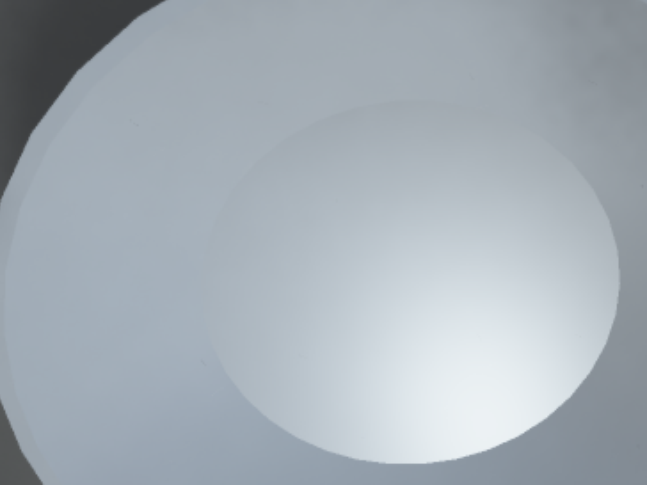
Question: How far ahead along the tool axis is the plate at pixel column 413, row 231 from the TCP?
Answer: 4.3 centimeters

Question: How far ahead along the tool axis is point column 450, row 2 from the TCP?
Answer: 3.3 centimeters

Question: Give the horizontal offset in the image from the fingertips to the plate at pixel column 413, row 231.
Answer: 1.0 centimeters right

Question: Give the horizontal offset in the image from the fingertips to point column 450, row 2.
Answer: 1.4 centimeters right

